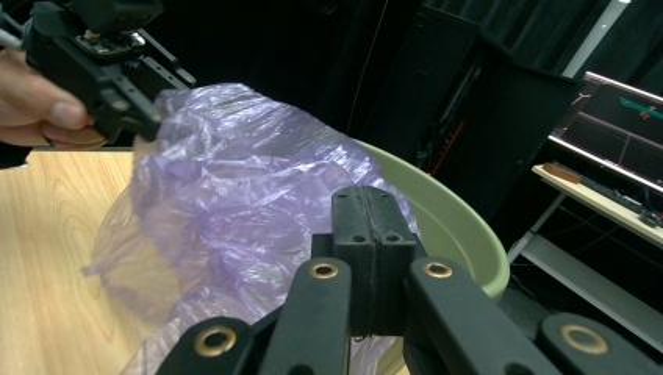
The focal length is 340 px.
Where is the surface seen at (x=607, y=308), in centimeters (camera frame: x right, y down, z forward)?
(133.9, 58.7, 163.3)

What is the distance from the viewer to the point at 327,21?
1.512 meters

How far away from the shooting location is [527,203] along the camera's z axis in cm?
178.5

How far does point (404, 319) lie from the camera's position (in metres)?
0.082

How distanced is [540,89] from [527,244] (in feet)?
2.657

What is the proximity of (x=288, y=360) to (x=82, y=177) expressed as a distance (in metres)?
0.505

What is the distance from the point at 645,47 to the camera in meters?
1.588

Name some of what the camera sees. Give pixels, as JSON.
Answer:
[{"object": "bag", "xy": [235, 180]}]

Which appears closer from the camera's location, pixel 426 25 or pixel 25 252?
pixel 25 252

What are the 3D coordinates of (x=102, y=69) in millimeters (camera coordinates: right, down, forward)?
(-140, -72, 207)

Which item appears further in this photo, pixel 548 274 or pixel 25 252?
pixel 548 274

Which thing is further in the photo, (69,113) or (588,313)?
(588,313)

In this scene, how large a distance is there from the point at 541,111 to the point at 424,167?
2.303 feet

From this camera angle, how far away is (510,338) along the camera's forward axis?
0.054 m

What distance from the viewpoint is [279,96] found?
161.0cm

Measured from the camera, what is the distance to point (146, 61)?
0.780 ft

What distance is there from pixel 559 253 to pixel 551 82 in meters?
0.888

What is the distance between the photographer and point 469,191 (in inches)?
74.96
